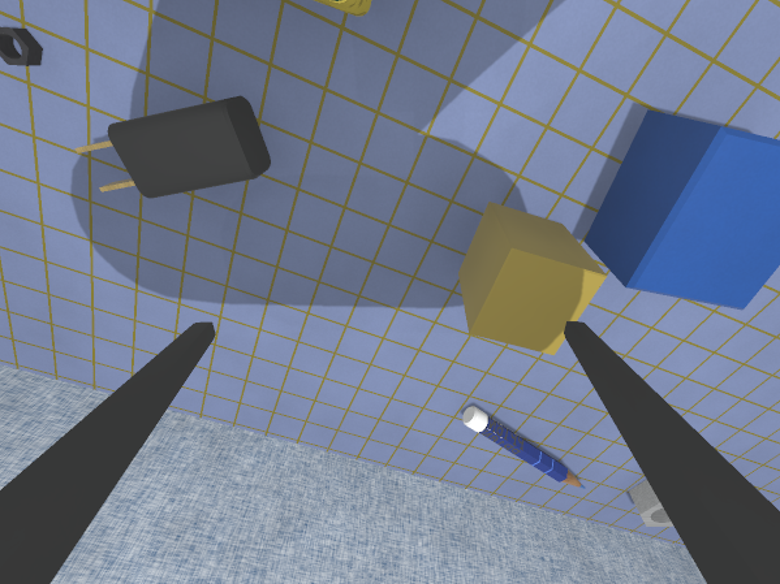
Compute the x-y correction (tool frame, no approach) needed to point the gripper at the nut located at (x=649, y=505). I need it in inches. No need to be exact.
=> 6 to the right, 6 down
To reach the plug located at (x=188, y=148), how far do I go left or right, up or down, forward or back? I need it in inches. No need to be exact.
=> 2 to the left, 2 up, 1 forward
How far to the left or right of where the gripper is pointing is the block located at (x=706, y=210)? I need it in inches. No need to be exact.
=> 3 to the right
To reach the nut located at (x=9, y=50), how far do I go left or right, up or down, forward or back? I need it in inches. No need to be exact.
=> 5 to the left, 3 up, 2 forward
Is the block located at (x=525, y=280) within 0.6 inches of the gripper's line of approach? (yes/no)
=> No.
